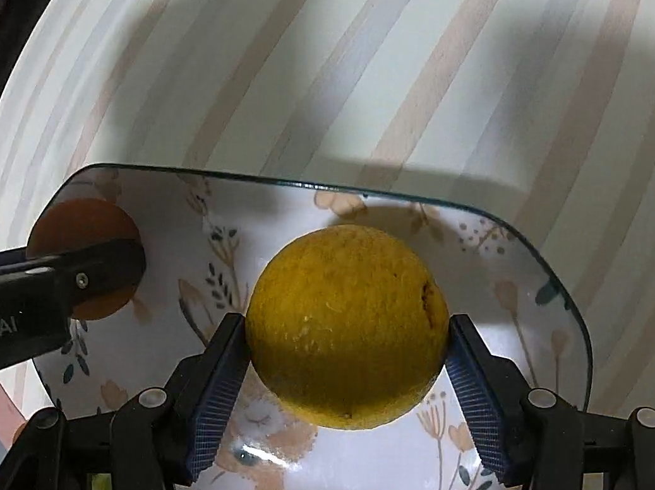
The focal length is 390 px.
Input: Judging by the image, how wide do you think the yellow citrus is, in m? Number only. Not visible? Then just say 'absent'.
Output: 0.054
